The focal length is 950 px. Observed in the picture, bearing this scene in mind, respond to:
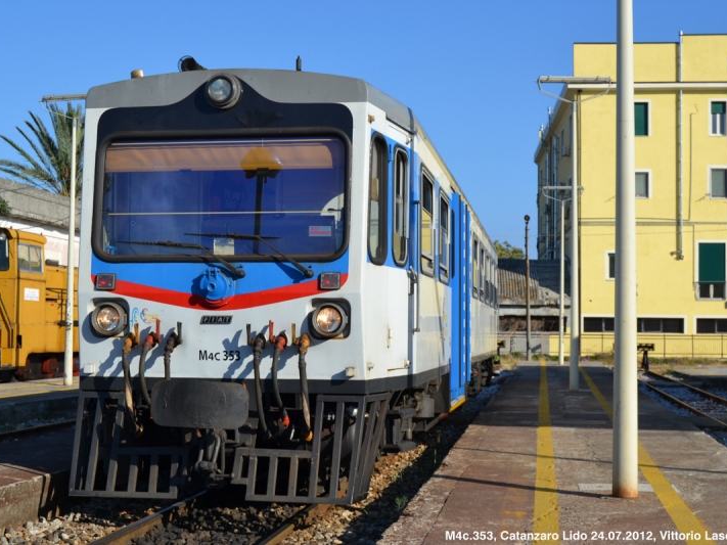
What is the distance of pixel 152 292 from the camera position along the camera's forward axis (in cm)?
722

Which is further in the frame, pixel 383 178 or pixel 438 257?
pixel 438 257

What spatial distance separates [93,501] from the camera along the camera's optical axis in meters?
8.64

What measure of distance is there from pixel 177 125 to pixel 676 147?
40519 millimetres

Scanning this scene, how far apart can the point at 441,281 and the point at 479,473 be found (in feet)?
6.73

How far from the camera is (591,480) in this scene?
27.7ft

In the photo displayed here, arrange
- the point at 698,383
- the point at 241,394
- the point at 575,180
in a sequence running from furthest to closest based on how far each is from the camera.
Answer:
the point at 698,383 → the point at 575,180 → the point at 241,394

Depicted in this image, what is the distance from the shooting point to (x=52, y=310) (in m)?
21.8

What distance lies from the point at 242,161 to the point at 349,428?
7.19 feet

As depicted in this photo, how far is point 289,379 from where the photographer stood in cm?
699

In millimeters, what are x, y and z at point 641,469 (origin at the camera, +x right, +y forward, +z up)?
(2650, 9027, -1880)

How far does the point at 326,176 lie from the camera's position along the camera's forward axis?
7.13 m

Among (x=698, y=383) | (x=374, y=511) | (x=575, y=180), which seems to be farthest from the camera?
(x=698, y=383)

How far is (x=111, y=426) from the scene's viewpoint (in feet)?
24.1

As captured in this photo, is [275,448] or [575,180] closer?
[275,448]

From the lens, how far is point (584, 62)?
44140 millimetres

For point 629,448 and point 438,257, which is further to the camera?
point 438,257

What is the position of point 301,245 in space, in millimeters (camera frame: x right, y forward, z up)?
(-466, 7079, 199)

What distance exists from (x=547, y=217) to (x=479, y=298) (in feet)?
156

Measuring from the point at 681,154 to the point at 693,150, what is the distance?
76 cm

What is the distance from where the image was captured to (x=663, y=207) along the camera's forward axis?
44.4m

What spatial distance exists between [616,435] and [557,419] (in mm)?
6867

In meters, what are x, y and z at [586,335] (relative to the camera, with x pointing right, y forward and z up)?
(10.50, 44.61, -2.98)
